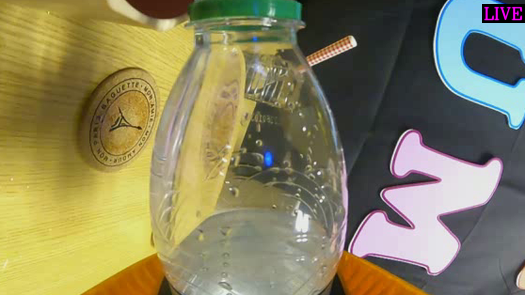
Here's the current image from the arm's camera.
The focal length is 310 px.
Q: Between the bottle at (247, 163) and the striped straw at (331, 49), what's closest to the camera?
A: The bottle.
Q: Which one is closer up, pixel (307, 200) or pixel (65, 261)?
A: Pixel (307, 200).
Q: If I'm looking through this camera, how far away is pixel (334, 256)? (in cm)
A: 9.7 centimetres.
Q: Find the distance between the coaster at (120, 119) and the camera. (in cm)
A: 23.6 centimetres.
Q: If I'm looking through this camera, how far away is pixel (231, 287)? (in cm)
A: 8.6 centimetres.
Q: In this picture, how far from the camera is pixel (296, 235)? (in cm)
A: 8.5 centimetres.
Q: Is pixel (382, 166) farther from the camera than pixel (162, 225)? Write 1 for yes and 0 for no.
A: 1
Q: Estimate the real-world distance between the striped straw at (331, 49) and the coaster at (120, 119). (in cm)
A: 22.6 centimetres.
